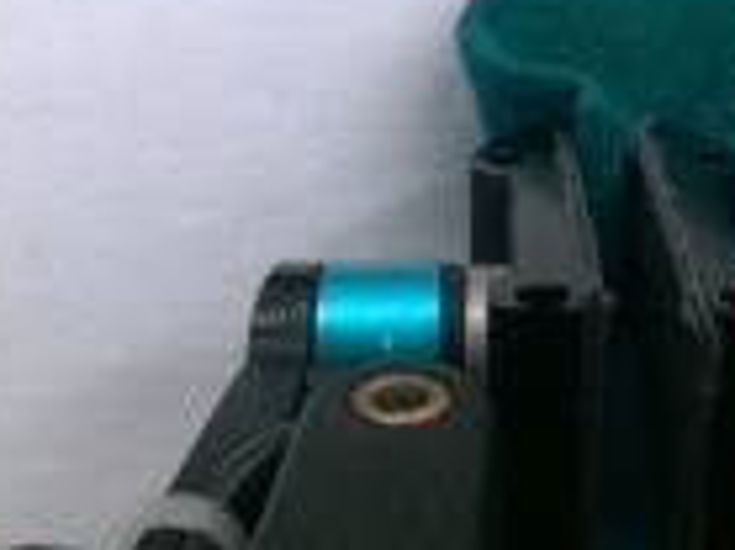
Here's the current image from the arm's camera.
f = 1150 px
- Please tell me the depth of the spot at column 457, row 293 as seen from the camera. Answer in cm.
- 8.5 centimeters
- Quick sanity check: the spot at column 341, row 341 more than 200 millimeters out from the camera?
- No
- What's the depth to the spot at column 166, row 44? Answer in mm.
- 123 millimeters
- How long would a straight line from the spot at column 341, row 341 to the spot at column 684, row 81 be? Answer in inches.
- 1.8 inches
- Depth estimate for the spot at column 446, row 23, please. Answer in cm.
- 12.6 centimeters
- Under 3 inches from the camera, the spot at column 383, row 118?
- No
